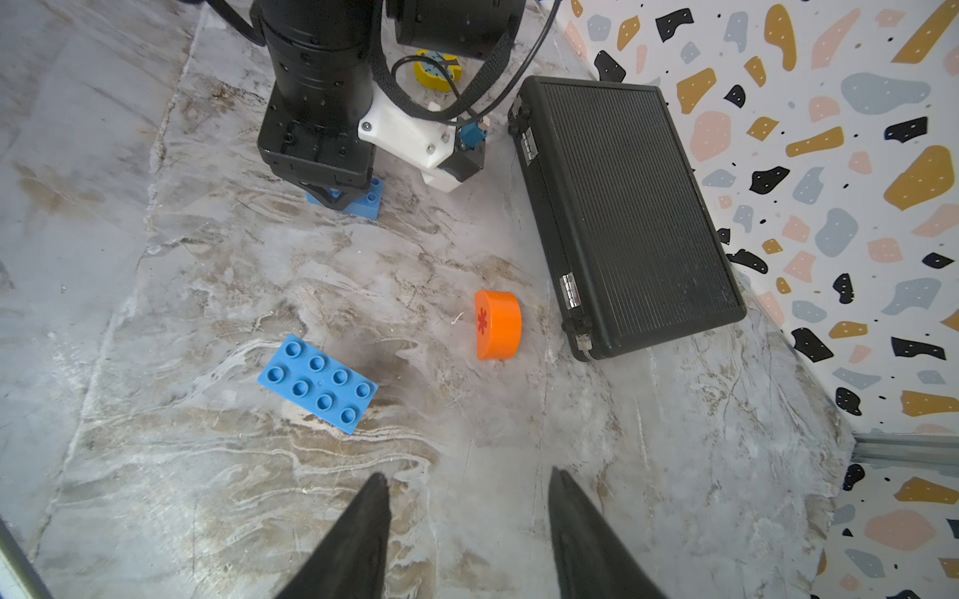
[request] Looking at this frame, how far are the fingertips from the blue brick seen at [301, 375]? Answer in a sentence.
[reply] The Euclidean distance from the gripper fingertips to the blue brick seen at [301, 375] is 15.3 cm.
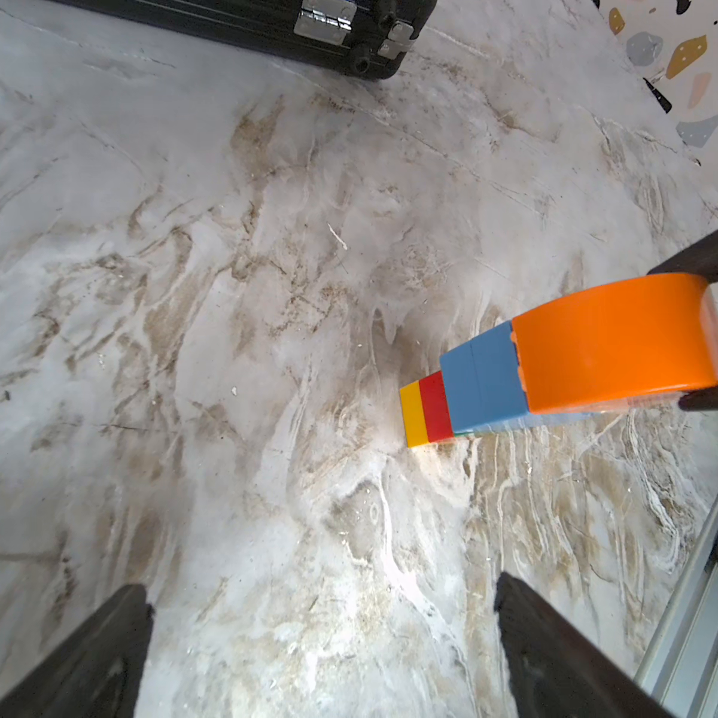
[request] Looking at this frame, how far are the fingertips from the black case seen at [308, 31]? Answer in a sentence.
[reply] The Euclidean distance from the gripper fingertips to the black case seen at [308, 31] is 28.2 cm.
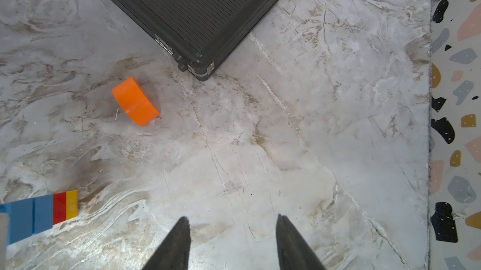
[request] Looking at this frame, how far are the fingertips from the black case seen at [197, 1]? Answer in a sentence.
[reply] The Euclidean distance from the gripper fingertips to the black case seen at [197, 1] is 25.7 cm.
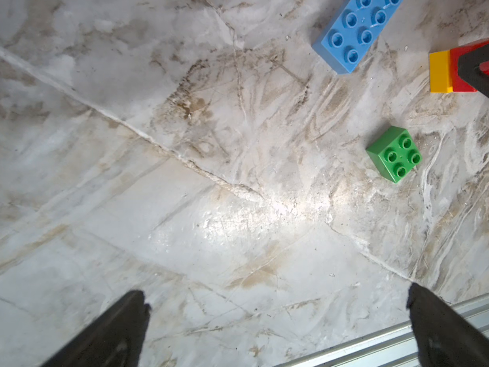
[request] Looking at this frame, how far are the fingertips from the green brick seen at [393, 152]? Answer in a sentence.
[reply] The Euclidean distance from the gripper fingertips to the green brick seen at [393, 152] is 16.0 cm.
